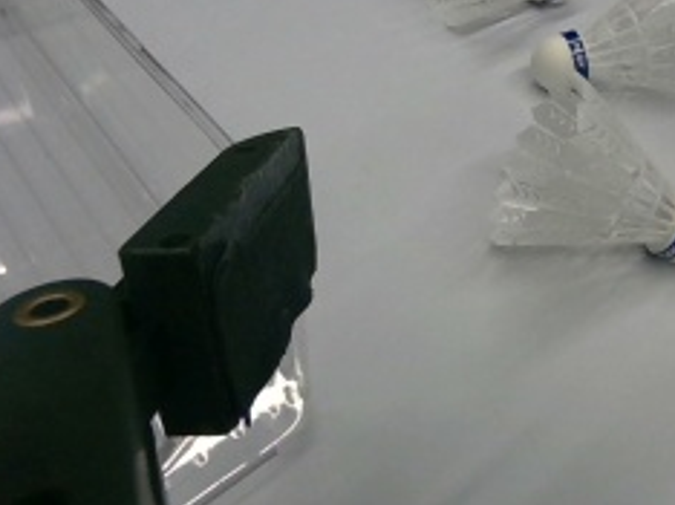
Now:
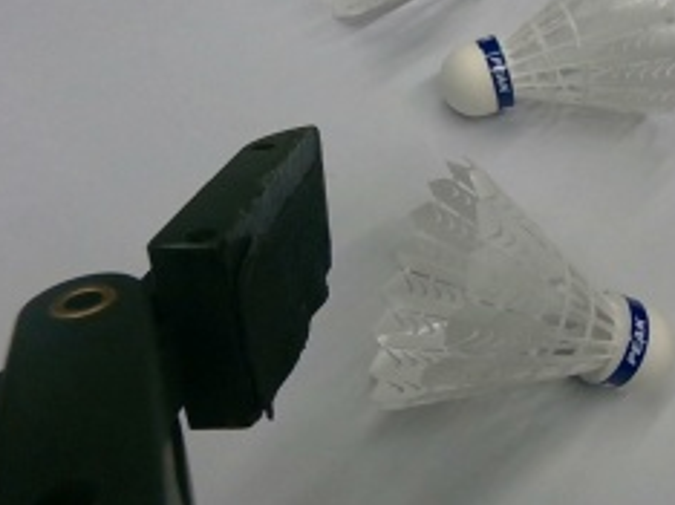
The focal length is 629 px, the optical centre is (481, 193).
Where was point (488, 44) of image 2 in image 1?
[570, 34]
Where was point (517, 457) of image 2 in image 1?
[604, 307]
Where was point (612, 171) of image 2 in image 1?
[666, 135]
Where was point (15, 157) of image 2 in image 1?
[226, 98]
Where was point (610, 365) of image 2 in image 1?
[671, 237]
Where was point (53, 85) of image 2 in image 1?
[249, 58]
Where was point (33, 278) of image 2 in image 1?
hidden
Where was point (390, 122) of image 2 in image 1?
[492, 94]
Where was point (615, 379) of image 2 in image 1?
out of view
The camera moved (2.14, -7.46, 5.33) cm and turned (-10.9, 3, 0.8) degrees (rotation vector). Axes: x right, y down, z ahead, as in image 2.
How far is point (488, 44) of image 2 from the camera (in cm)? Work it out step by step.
Match in image 1: (570, 34)
Lens distortion: small
Corrected for the turn = (570, 34) rotated by (10.9, -3, -0.8) degrees = (538, -101)
Disparity in y = -101 - 44 = -145 px
Pixels from centre = -101 - 193 = -294 px
Depth = (focal length * move down - pixels from centre * move ahead) / disparity = (629 * (-7.46) - (-294) * 5.33) / (-145) = (-4692.34 - (-1567.02)) / (-145) = -3125.32 / (-145) = 21.6 cm
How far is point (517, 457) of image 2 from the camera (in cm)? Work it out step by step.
Match in image 1: (604, 307)
Lens distortion: small
Corrected for the turn = (604, 307) rotated by (10.9, -3, -0.8) degrees = (569, 184)
Disparity in y = 184 - 457 = -273 px
Pixels from centre = 184 - 193 = -9 px
Depth = (focal length * move down - pixels from centre * move ahead) / disparity = (629 * (-7.46) - (-9) * 5.33) / (-273) = (-4692.34 - (-47.97)) / (-273) = -4644.37 / (-273) = 17.0 cm
